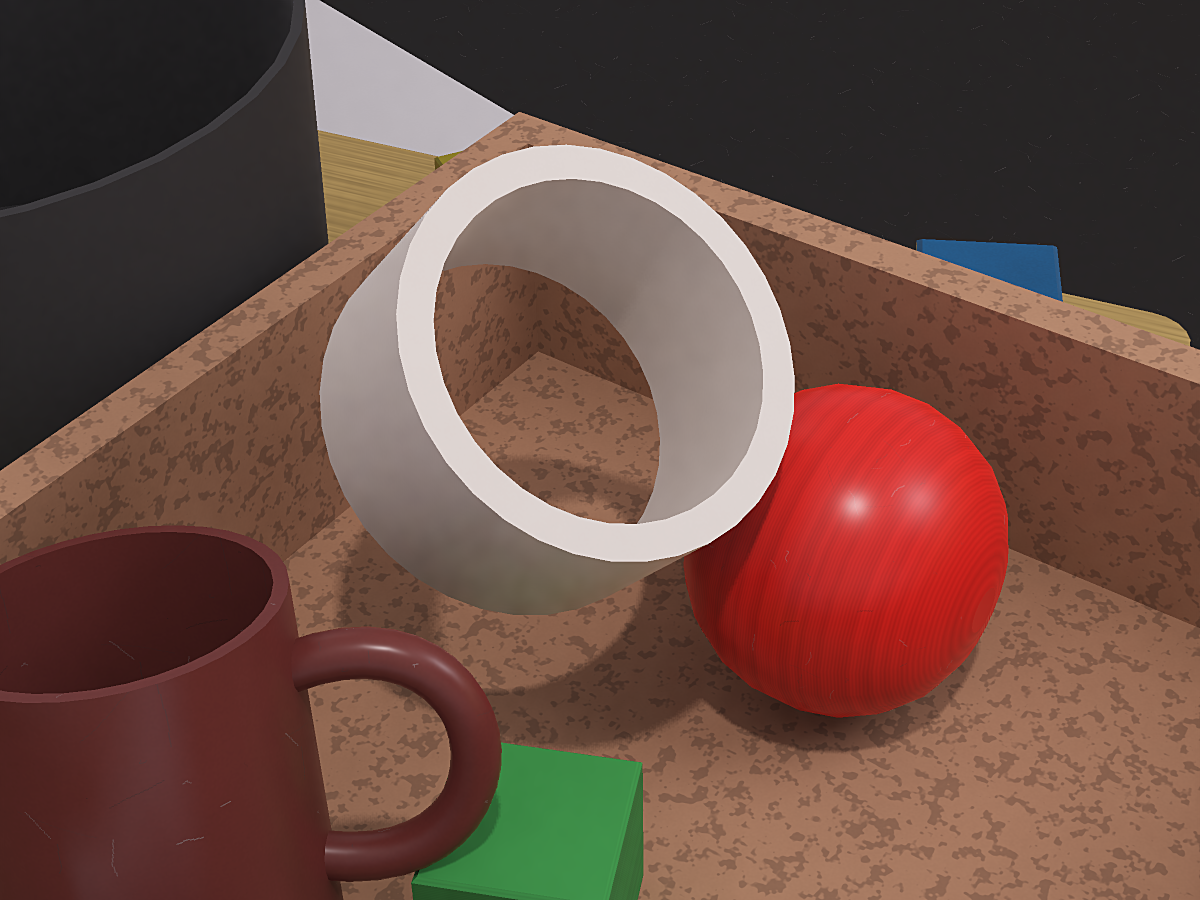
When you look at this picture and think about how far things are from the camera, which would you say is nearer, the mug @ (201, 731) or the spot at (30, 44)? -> The mug @ (201, 731)
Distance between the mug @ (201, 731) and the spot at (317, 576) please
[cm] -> 16.7 cm
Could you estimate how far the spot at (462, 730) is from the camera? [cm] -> 37.3 cm
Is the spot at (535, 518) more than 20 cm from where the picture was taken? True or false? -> True
